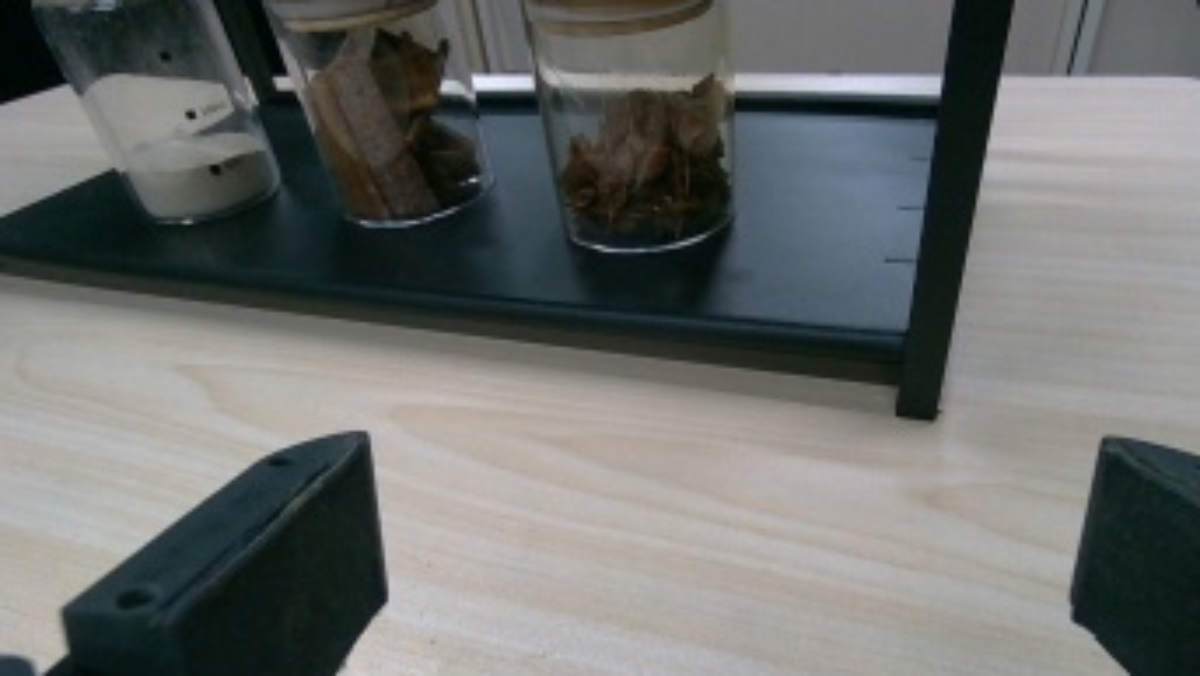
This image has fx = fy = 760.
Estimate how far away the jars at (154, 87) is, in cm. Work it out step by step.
Real size ≈ 5.9 cm
Opposite edges: (90, 121), (230, 49)
Size in the image = sqrt((230 - 90)^2 + (121 - 49)^2) = 157 px
Distance = focal length * real size / size in the image = 760 * 5.9 / 157 = 28.6 cm
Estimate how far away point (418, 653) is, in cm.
15.3
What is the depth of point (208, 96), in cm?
29.5
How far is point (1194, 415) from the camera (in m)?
0.19
